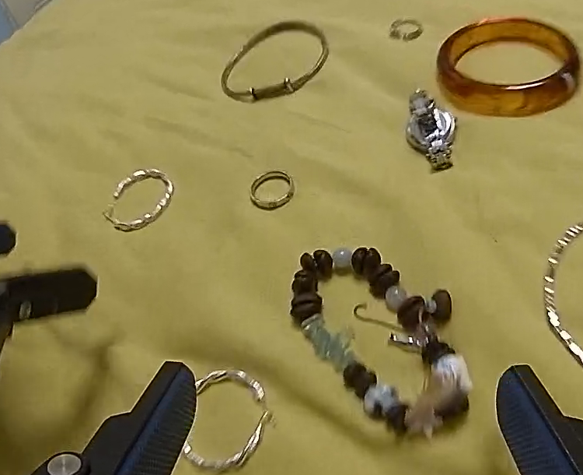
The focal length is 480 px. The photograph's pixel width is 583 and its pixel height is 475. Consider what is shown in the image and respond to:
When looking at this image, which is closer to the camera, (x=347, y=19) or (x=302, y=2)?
(x=347, y=19)

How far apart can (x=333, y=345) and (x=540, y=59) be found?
181mm

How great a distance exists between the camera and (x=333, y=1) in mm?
308

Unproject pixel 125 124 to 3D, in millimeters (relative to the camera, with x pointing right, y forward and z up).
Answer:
(-111, 299, 74)

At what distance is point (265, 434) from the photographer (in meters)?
0.153

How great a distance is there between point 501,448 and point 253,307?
10.4cm

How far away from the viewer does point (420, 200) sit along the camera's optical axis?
0.188 metres

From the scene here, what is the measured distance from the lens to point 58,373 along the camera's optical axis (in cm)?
20.1

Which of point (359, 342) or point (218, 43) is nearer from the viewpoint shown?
point (359, 342)

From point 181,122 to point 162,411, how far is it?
0.699ft

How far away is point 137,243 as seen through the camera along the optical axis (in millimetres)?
230

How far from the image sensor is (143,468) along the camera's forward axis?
8.2 cm

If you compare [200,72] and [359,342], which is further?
[200,72]

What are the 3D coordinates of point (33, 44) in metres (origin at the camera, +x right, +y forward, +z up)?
(-0.337, 0.515, 0.243)

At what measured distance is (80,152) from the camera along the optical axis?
298 millimetres

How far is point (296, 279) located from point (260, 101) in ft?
0.412

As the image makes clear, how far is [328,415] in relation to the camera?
149 mm

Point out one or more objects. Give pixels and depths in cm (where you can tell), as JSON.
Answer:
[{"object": "small ring", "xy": [273, 186]}, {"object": "beaded bracelet", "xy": [379, 328]}, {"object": "amber bangle", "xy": [507, 75]}, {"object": "watch", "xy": [429, 129], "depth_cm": 20.8}, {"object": "gold bangle", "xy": [276, 68]}]
